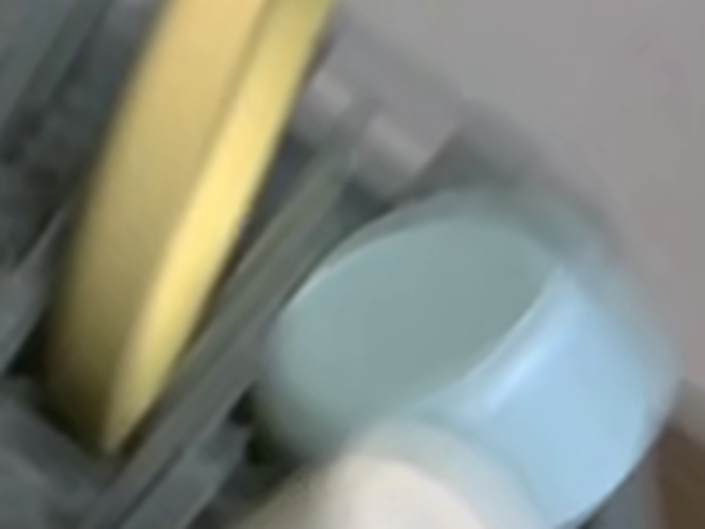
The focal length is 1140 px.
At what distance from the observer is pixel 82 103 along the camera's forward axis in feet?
1.400

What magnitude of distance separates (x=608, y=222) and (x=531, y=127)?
6.8 cm

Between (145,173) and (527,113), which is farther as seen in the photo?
(527,113)

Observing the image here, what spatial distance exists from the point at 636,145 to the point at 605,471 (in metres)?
0.322

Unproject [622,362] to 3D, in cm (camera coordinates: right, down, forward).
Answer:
(7.5, 2.7, 33.1)

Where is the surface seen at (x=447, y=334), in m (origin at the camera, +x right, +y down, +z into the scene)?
(0.025, 0.019, 0.324)

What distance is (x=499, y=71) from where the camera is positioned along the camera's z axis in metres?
0.600

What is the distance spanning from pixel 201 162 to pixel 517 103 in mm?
390

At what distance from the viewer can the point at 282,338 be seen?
35.4 centimetres

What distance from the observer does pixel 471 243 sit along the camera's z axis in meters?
0.353

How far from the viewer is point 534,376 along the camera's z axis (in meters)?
0.311

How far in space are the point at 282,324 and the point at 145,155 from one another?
0.132 meters

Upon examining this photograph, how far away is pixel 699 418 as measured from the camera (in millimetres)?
675

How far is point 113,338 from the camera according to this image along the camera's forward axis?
256mm

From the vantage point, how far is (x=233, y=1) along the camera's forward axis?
0.237 metres

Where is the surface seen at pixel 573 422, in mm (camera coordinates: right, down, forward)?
(58, 41, 315)

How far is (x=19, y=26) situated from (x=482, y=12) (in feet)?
0.848

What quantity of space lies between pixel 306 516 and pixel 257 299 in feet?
0.362

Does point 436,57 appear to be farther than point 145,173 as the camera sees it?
Yes

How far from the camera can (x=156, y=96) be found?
23.5cm
